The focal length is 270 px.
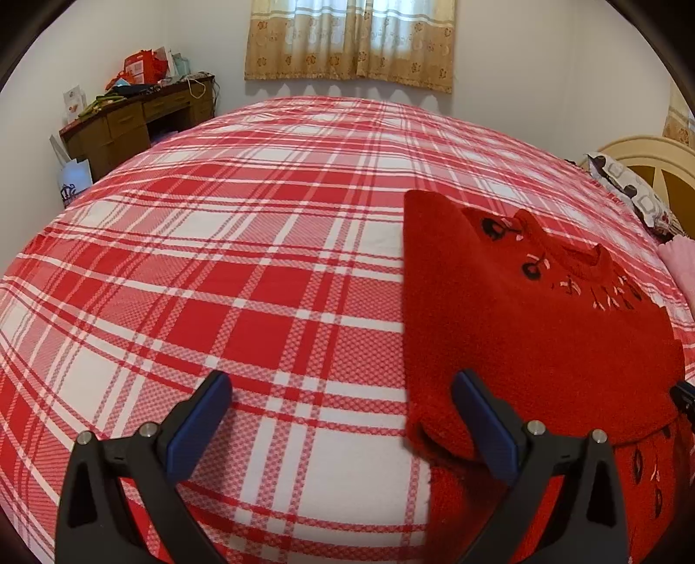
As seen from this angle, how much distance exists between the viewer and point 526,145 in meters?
0.753

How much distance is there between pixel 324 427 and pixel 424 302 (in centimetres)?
7.9

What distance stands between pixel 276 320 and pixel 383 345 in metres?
0.060

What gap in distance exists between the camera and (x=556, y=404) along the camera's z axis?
0.315 feet

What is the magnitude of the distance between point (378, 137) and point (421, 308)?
0.398 metres

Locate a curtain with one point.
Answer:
(349, 41)

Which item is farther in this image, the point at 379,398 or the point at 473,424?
the point at 379,398

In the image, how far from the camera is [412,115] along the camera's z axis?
661 mm

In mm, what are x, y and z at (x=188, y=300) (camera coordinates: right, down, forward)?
(-95, 3, 148)

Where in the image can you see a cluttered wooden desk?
(139, 121)

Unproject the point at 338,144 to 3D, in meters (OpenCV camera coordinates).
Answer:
(-0.002, -0.232, 0.357)

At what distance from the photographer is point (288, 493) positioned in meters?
0.085

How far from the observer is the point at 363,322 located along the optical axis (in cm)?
14.6

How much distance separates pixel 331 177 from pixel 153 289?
20.9 cm

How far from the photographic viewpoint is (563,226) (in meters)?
0.257

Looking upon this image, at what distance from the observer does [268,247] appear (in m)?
0.187

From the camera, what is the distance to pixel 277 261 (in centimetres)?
17.7

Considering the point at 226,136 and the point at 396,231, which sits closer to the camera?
the point at 396,231

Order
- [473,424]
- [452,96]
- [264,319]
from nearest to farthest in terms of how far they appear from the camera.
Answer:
[473,424]
[264,319]
[452,96]
